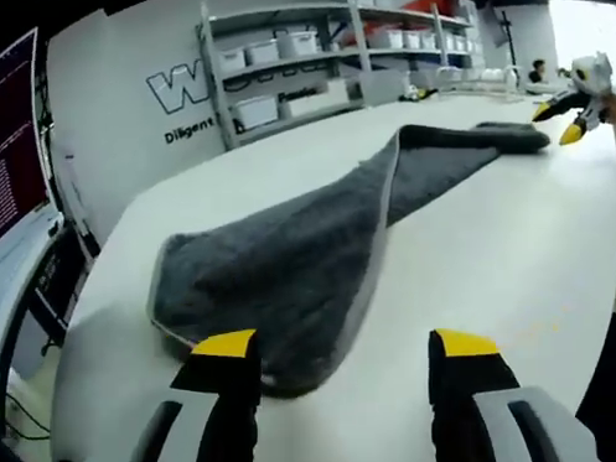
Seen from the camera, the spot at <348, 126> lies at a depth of 83.0 cm.
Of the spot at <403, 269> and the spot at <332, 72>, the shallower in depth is the spot at <403, 269>.
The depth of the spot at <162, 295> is 22.0 cm.
